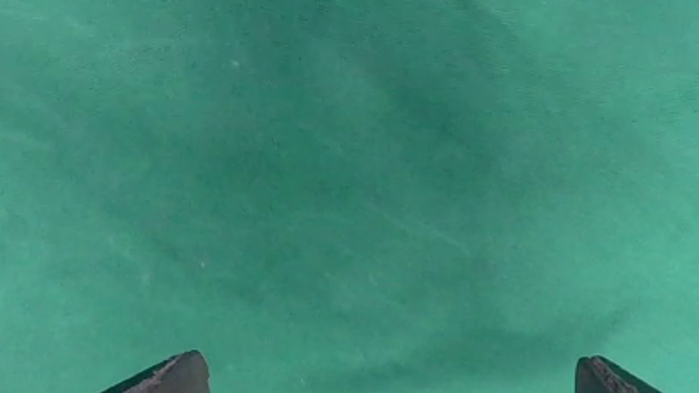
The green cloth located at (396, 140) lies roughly 2.4 inches from the fingertips.
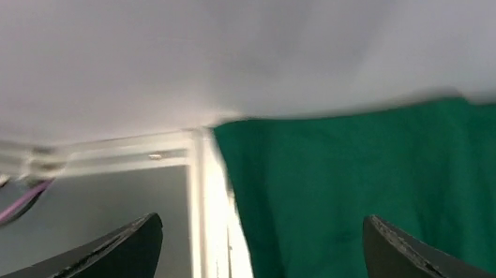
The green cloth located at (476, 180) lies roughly 10.5 inches from the fingertips.
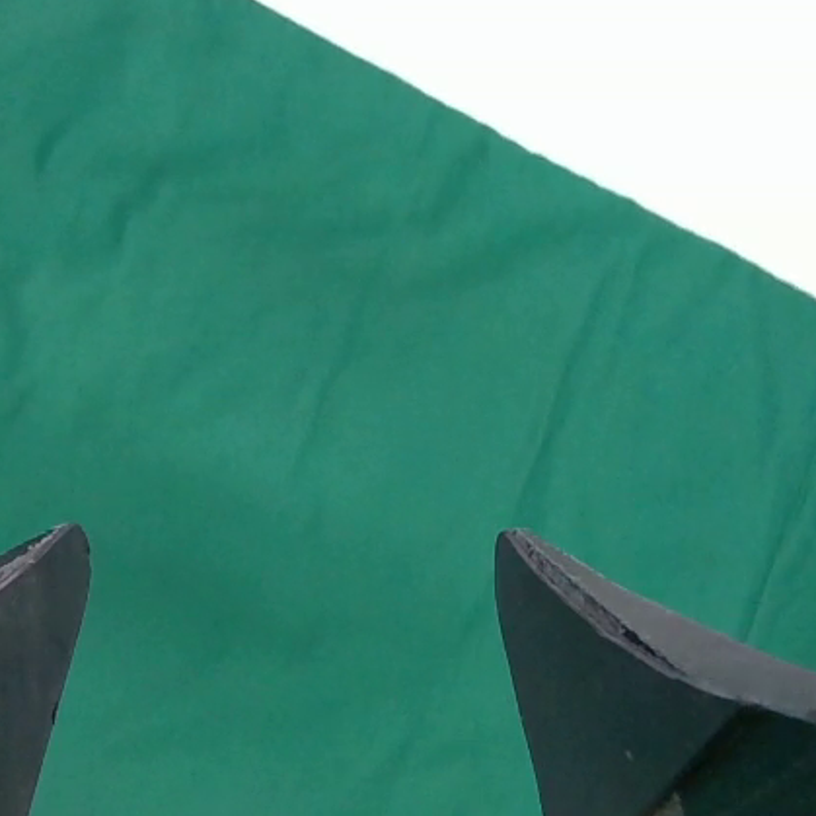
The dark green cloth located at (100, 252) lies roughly 11.7 inches from the fingertips.
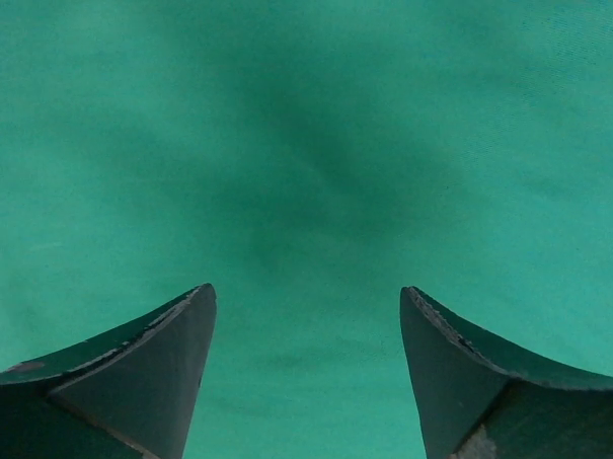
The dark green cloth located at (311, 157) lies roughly 2.3 inches from the fingertips.
